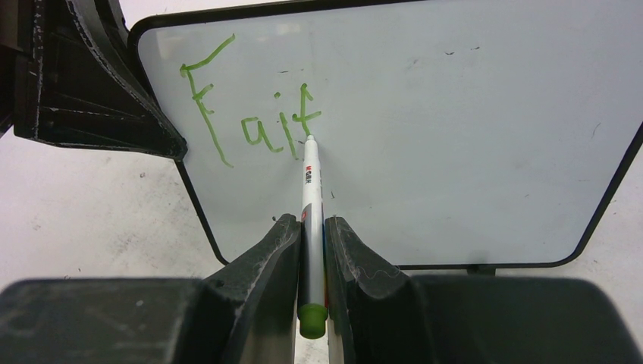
(1) Tell me which of pixel <466, 232> and pixel <188, 258> sits nearer to the lens.
A: pixel <466, 232>
B: pixel <188, 258>
Solution: A
(2) Quick one: depth of pixel <580, 240>?
A: 240mm
B: 384mm
C: 150mm
Solution: A
(3) Which has the larger depth value, pixel <488, 246> or pixel <377, 122>?
A: pixel <377, 122>
B: pixel <488, 246>
Solution: B
(4) Depth-wise, which is further back, pixel <98, 93> or pixel <20, 139>?
A: pixel <20, 139>
B: pixel <98, 93>
Solution: A
(5) How far is pixel <580, 240> away from pixel <98, 93>?
A: 163mm
B: 80mm
C: 332mm
D: 675mm
Solution: C
